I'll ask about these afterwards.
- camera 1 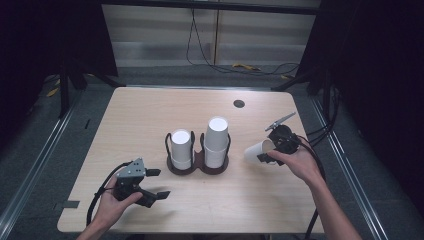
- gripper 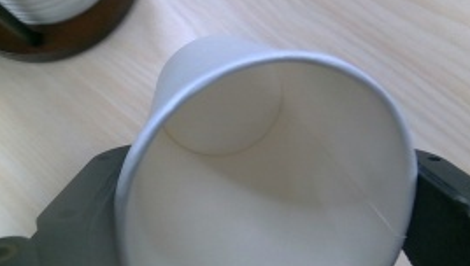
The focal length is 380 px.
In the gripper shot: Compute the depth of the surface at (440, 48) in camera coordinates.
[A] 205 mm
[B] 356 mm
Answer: [A] 205 mm
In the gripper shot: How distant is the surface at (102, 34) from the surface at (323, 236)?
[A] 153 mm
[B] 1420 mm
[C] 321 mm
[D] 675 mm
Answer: [A] 153 mm
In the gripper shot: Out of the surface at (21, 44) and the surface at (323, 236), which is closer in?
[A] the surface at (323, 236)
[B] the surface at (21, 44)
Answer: [A] the surface at (323, 236)
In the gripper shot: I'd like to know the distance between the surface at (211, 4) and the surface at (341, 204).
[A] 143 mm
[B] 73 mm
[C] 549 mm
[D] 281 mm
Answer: [A] 143 mm
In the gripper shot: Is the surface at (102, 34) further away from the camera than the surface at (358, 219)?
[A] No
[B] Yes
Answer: [B] Yes
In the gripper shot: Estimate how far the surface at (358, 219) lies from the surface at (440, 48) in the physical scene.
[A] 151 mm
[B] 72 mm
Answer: [A] 151 mm
